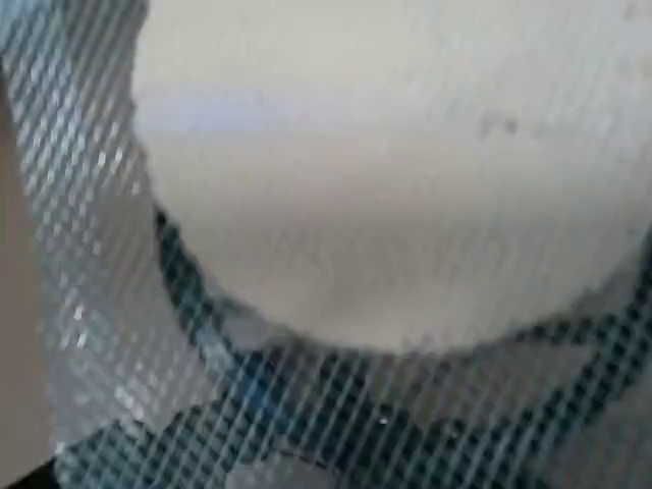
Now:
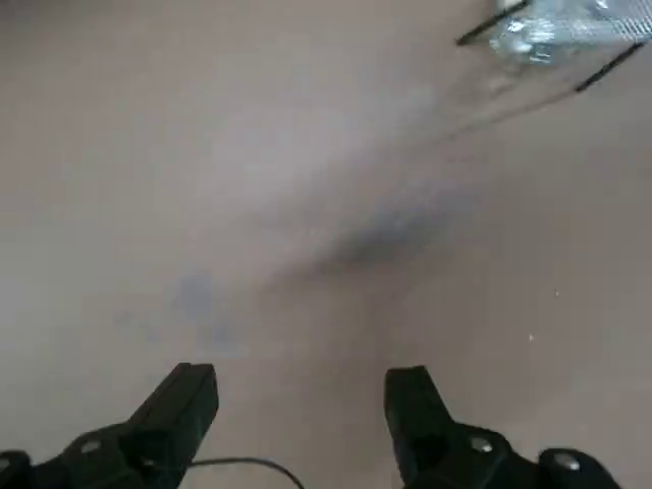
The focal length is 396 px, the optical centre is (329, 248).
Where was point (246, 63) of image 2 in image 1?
out of view
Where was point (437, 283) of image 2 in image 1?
out of view
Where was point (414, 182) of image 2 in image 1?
out of view
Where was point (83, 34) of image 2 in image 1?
out of view
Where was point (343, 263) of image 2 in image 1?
out of view
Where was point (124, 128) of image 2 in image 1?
out of view
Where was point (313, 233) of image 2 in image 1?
out of view
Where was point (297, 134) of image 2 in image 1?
out of view
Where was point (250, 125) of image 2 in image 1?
out of view
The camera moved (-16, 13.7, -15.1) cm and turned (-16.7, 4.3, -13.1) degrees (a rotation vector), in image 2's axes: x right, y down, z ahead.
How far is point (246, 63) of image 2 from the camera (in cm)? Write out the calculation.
Same point in image 1: out of view, so can't triangulate
Estimated depth ≈ 34.1 cm
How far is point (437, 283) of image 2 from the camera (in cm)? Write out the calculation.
Same point in image 1: out of view, so can't triangulate
Estimated depth ≈ 37.6 cm
